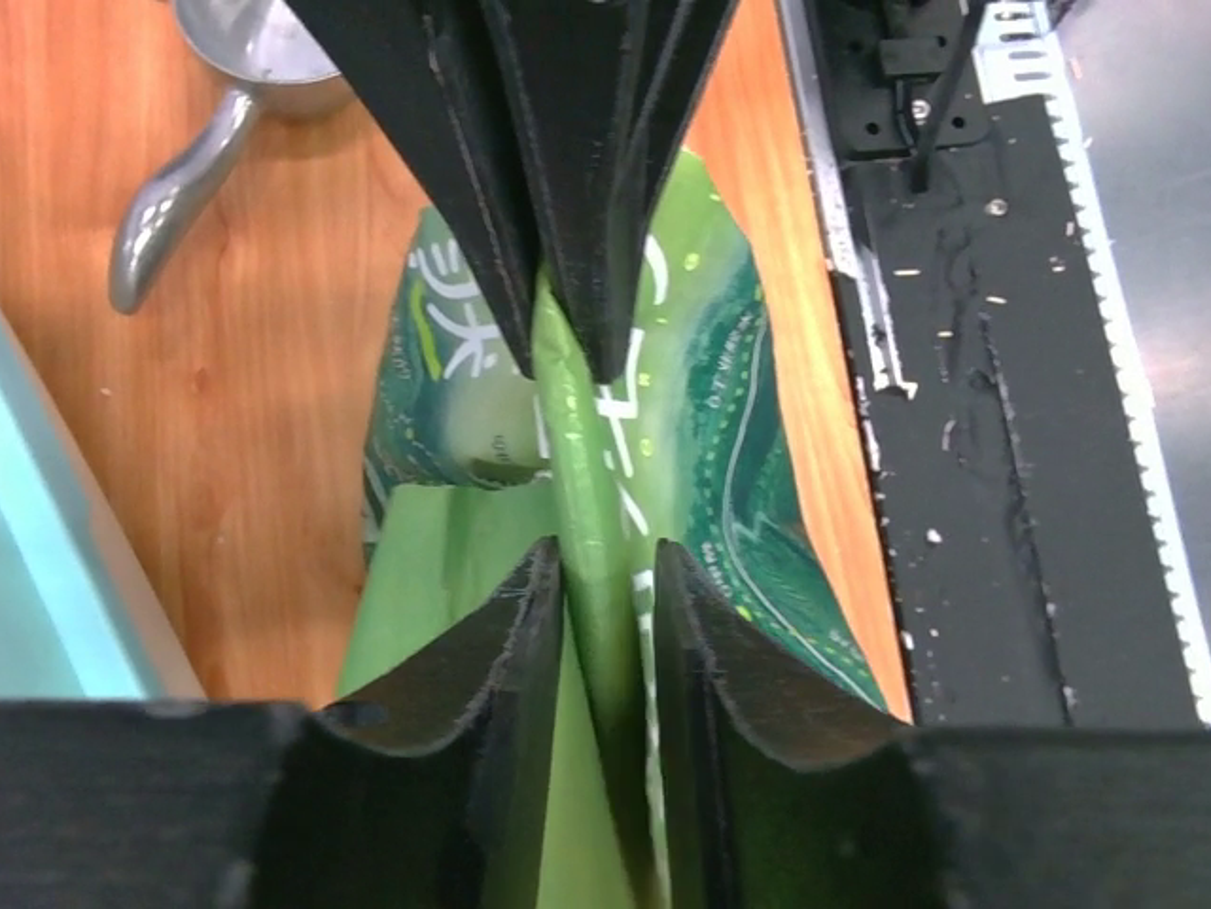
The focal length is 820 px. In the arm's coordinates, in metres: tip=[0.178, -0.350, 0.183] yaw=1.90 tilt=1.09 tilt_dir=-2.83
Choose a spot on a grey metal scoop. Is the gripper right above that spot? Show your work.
Grey metal scoop: at (203, 152)
Going straight down, the gripper lands at: (606, 558)
Error right in the picture ≈ -0.143 m
Error up in the picture ≈ 0.154 m
Picture right, in the arm's axes = (cos(yaw), sin(yaw)) = (cos(1.90), sin(1.90)) = (-0.323, 0.946)
Picture up, in the arm's axes = (-sin(yaw), cos(yaw)) = (-0.946, -0.323)
Move = error right * picture right + error up * picture up = -0.143 * (-0.323, 0.946) + 0.154 * (-0.946, -0.323) = (-0.099, -0.185) m
New position = tip + move = (0.178, -0.350) + (-0.099, -0.185) = (0.079, -0.535) m
Distance to move = sqrt((-0.099)^2 + (-0.185)^2) = 0.210 m
Lined up (within 0.02 m)? 0.210 >= 0.02, so no
